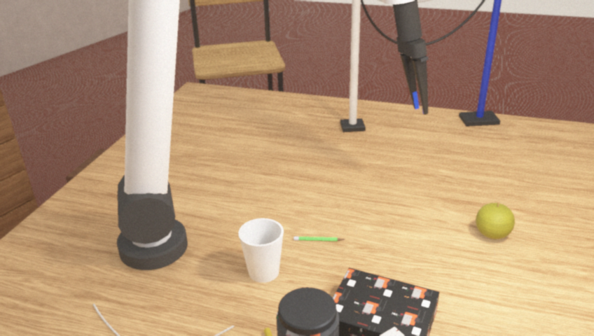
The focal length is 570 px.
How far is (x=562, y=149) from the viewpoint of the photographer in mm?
1394

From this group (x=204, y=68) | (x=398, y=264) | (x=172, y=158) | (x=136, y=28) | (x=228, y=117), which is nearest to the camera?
(x=136, y=28)

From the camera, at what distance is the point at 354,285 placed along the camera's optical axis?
93.9 centimetres

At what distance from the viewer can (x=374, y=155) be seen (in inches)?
54.71

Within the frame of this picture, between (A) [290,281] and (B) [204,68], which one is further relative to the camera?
(B) [204,68]

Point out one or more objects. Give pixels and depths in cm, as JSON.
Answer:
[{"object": "jar", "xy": [307, 313], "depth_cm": 77.6}, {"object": "pencil", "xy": [317, 239], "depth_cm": 110.9}, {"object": "cup", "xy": [263, 255], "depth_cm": 97.3}, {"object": "box", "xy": [383, 306], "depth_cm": 89.9}]

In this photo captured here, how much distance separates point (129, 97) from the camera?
92.5 cm

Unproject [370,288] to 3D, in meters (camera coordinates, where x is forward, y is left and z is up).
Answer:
(0.934, -0.121, -0.196)

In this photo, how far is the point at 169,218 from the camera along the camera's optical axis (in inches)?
39.94

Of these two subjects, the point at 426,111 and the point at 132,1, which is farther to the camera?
the point at 426,111

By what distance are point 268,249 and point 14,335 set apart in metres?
0.431

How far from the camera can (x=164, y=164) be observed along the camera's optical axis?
38.93 inches

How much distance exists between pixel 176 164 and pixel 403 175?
0.539 m

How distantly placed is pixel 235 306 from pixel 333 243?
0.781 ft

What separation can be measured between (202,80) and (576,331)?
2.149 meters

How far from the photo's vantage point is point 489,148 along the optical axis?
1.405 meters

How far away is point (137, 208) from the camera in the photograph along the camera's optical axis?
987mm

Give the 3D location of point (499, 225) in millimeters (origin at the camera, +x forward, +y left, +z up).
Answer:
(1065, -376, -108)
